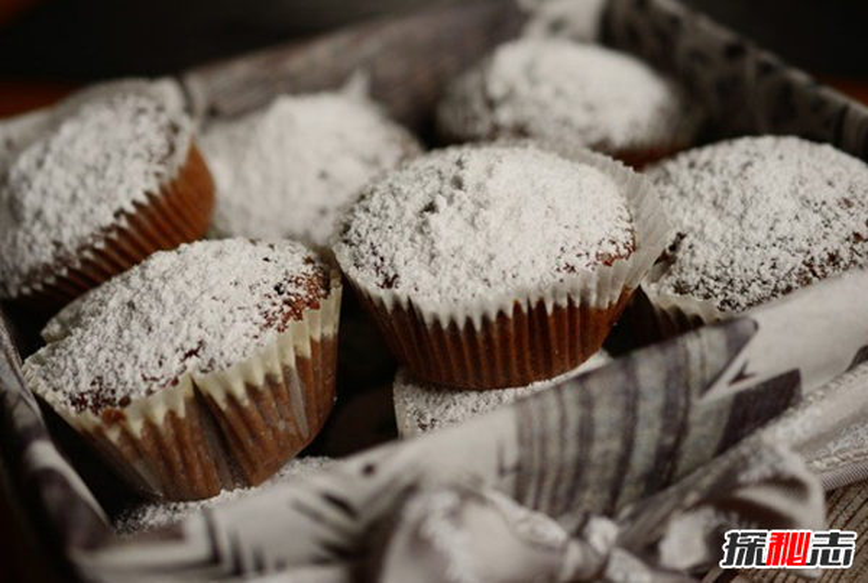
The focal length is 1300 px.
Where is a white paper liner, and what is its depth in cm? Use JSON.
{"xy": [213, 404], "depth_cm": 27.9}
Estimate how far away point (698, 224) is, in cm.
30.4
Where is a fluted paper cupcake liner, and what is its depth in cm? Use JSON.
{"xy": [522, 314], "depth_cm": 28.3}
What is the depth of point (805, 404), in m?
0.259
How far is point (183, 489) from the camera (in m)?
0.286
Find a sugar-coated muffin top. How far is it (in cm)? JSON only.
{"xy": [177, 320], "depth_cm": 28.1}
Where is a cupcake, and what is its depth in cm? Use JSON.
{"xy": [499, 261], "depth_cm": 28.1}
